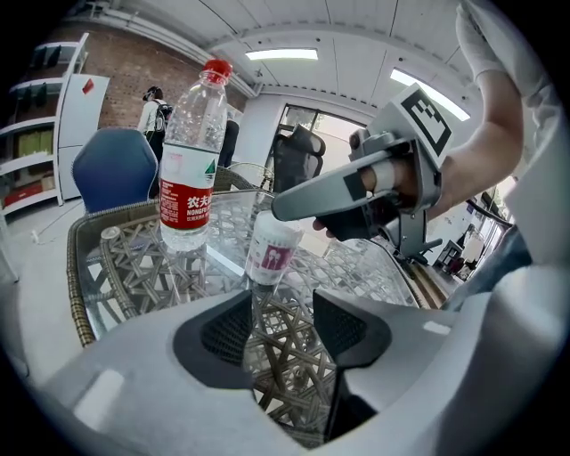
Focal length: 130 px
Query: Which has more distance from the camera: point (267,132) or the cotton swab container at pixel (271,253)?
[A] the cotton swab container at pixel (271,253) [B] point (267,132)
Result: [B]
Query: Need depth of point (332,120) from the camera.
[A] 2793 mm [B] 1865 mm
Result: [A]
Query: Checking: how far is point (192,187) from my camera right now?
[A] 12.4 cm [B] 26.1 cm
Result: [A]
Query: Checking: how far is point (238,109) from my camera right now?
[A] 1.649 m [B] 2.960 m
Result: [B]
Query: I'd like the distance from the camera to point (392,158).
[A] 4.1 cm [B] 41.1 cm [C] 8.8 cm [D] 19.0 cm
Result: [C]
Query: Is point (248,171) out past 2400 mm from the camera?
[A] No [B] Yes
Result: [B]
